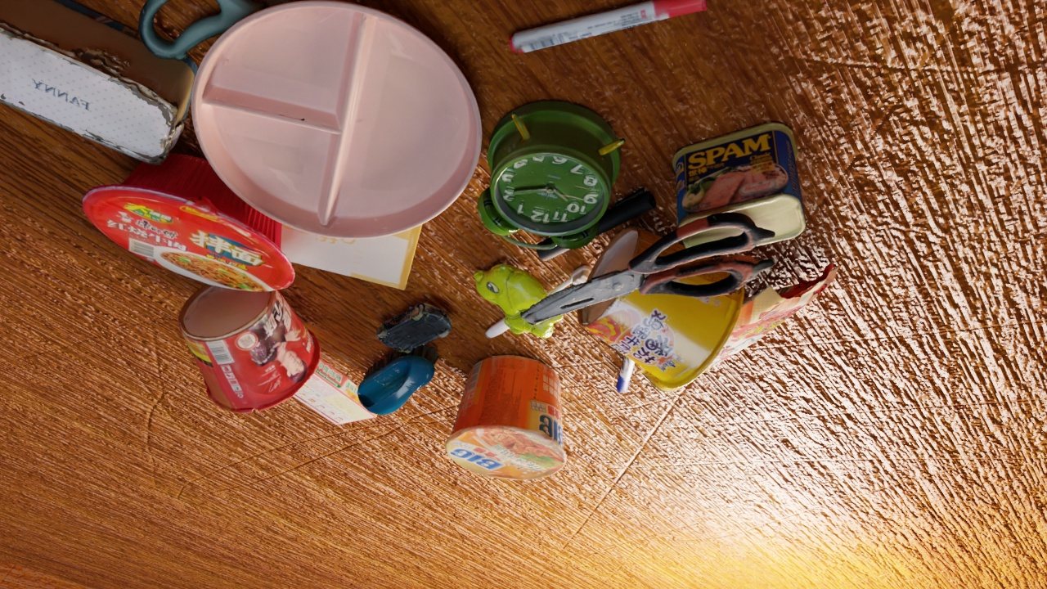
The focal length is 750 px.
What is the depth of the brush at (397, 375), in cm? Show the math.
Edges: (363, 406), (433, 346)
Real size parallel to the image plane ~ 11.7 cm
Apparent size = sqrt((433 - 363)**2 + (406 - 346)**2) = 92 px
Distance from the camera = focal length * real size / apparent size = 750 * 11.7 / 92 = 95.4 cm
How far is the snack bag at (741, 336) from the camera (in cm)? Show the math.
Edges: (658, 387), (833, 264)
Real size parallel to the image plane ~ 22.0 cm
Apparent size = sqrt((833 - 658)**2 + (387 - 264)**2) = 214 px
Distance from the camera = focal length * real size / apparent size = 750 * 22.0 / 214 = 77.1 cm
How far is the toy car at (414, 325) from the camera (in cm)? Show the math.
Edges: (381, 341), (446, 313)
Real size parallel to the image plane ~ 8.4 cm
Apparent size = sqrt((446 - 381)**2 + (341 - 313)**2) = 71 px
Distance from the camera = focal length * real size / apparent size = 750 * 8.4 / 71 = 88.7 cm
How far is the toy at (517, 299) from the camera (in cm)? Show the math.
Edges: (498, 263), (545, 338)
Real size parallel to the image plane ~ 9.5 cm
Apparent size = sqrt((545 - 498)**2 + (338 - 263)**2) = 89 px
Distance from the camera = focal length * real size / apparent size = 750 * 9.5 / 89 = 80.1 cm
